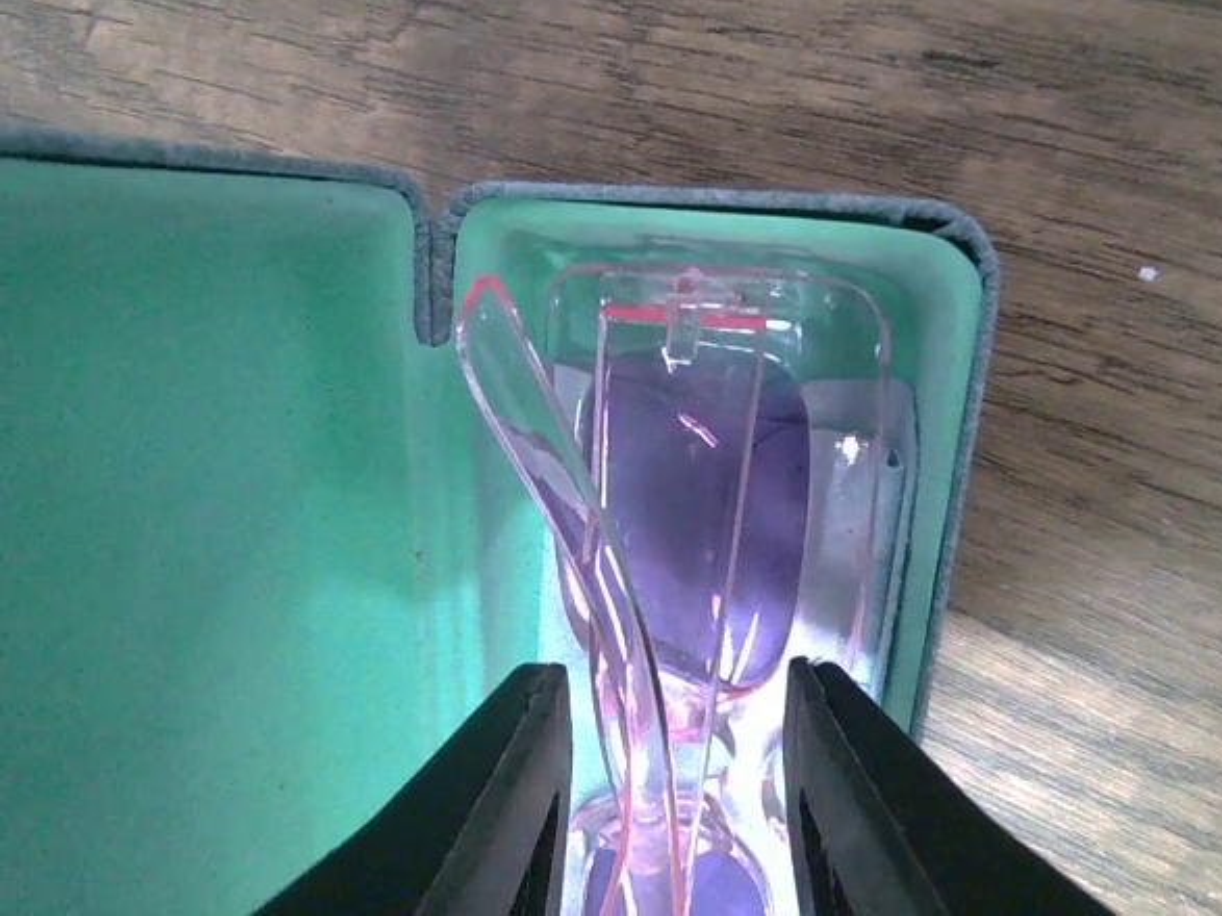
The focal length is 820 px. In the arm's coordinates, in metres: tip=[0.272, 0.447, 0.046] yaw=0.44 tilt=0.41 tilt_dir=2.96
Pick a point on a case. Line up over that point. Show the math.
Case: pixel (271, 556)
Where the gripper would land: (713, 649)
Offset right in the picture ≈ -0.046 m
Offset up in the picture ≈ 0.018 m
Picture right, in the arm's axes = (cos(yaw), sin(yaw)) = (cos(0.44), sin(0.44)) = (0.905, 0.426)
Picture up, in the arm's axes = (-sin(yaw), cos(yaw)) = (-0.426, 0.905)
Move = offset right × picture right + offset up × picture up = -0.046 × (0.905, 0.426) + 0.018 × (-0.426, 0.905) = (-0.049, -0.003) m
Target = tip + move = (0.272, 0.447) + (-0.049, -0.003) = (0.223, 0.444) m
Length of the move = √((-0.049)² + (-0.003)²) = 0.049 m
Lined up already (within 0.02 m)? 0.049 ≥ 0.02, so no
